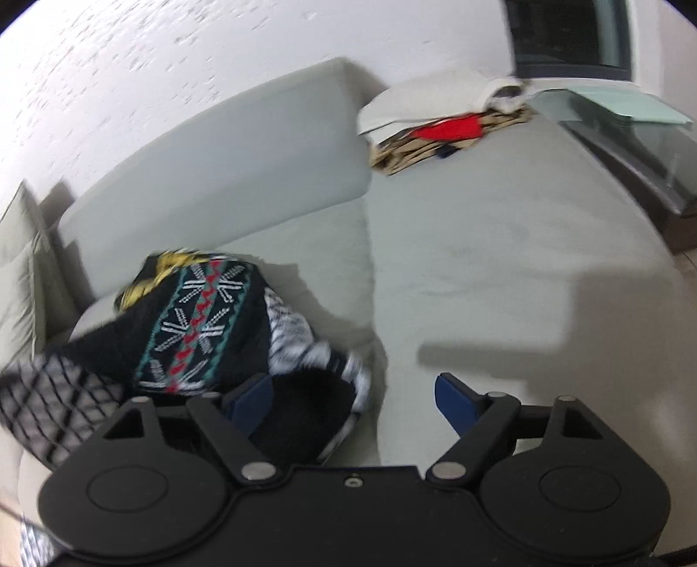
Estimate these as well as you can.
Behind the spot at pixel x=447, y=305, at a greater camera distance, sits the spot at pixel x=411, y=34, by 0.170 metres.
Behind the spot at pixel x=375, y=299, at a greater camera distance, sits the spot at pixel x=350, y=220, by 0.141 metres.
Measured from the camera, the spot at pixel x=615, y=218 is 0.224 metres away.
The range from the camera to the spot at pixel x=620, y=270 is 0.197 metres.
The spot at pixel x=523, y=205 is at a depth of 0.277 metres.
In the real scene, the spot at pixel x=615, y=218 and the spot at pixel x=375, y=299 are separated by 0.258 metres, point to point.
